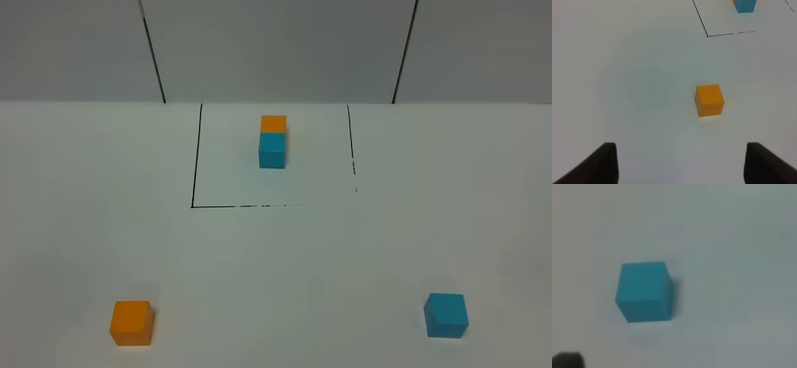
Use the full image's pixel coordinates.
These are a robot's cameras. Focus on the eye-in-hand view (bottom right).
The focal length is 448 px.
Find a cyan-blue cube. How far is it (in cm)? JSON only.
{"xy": [645, 291], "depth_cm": 39.4}
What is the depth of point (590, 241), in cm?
48.8
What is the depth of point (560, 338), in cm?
41.4
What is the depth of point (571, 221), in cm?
50.8
